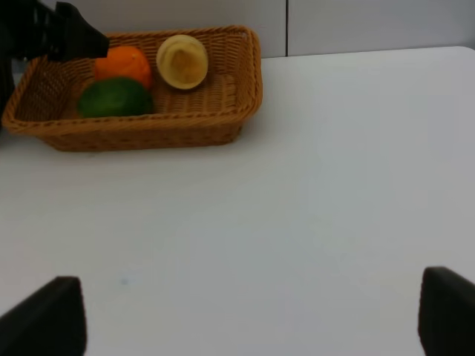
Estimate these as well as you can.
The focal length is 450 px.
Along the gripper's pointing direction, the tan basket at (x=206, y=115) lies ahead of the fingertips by 37.0cm.
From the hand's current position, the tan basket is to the left.
